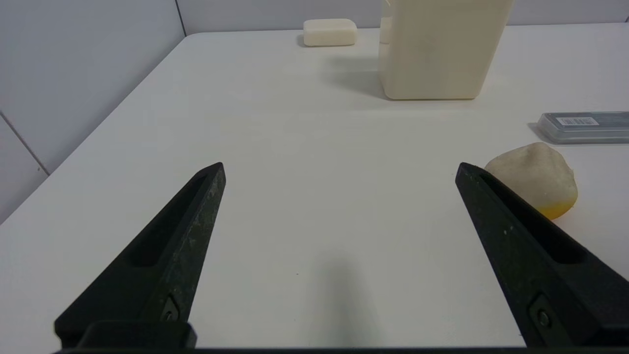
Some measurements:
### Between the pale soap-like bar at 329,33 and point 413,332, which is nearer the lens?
Point 413,332

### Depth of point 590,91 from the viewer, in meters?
~0.38 m

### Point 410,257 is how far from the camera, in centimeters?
~22 cm

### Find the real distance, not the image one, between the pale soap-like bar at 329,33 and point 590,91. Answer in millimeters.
~354 mm

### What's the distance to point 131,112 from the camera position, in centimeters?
~38 cm

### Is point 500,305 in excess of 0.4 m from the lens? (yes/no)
No

